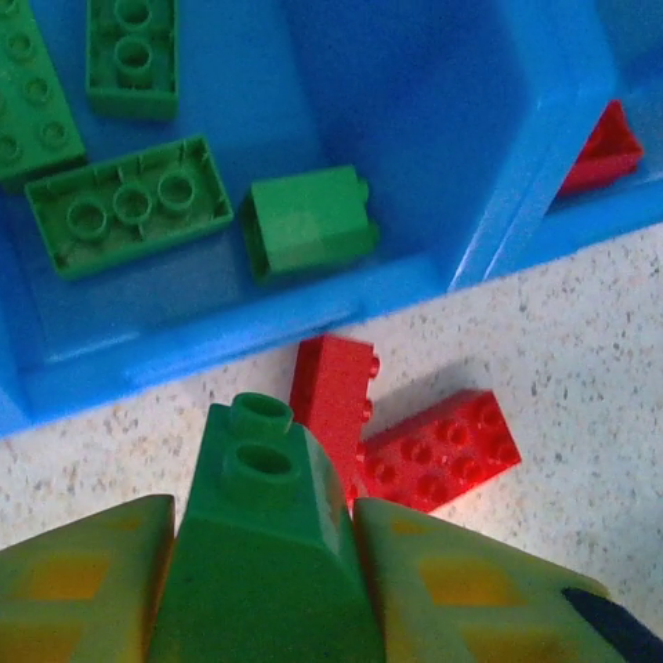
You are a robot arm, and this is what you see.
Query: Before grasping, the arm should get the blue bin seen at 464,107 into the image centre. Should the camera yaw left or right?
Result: right
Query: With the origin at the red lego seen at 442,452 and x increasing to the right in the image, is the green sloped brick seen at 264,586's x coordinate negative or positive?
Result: negative
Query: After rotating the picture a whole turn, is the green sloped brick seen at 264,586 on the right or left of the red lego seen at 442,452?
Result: left
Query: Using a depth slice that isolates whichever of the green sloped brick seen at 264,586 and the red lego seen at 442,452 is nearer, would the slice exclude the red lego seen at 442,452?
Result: yes
